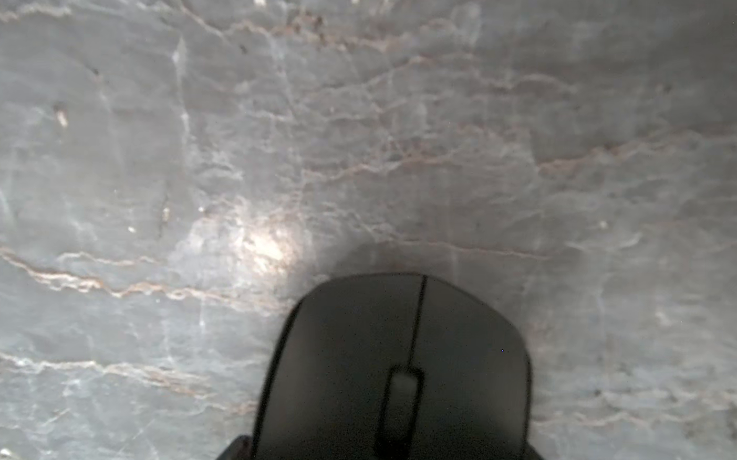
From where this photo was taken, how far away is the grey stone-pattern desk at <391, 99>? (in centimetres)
7.4 centimeters
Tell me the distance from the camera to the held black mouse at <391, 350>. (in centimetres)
6.6 centimeters
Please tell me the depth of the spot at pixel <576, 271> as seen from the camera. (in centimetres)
7.8 centimeters
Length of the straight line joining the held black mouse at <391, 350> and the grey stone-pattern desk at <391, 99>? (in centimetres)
4.7 centimeters
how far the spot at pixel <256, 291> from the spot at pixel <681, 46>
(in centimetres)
10.1 centimeters
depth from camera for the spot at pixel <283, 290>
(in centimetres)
8.8 centimeters
